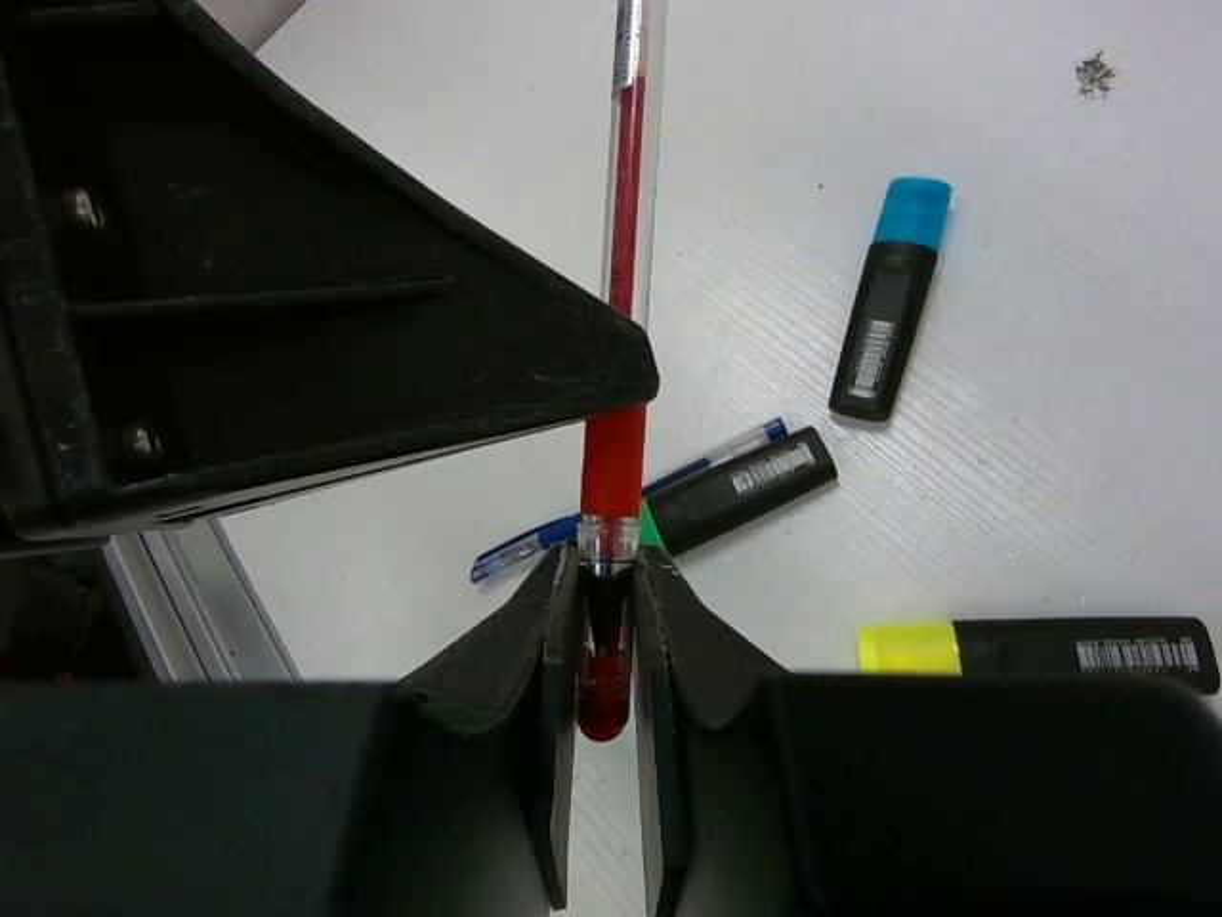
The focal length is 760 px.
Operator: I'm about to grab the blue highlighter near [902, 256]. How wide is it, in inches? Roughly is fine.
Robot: Probably around 1 in.
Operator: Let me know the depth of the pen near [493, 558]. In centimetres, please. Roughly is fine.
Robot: Looks like 33 cm.
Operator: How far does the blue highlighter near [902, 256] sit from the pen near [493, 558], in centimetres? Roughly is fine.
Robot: ~21 cm
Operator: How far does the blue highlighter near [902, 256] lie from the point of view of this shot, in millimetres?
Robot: It's about 300 mm away.
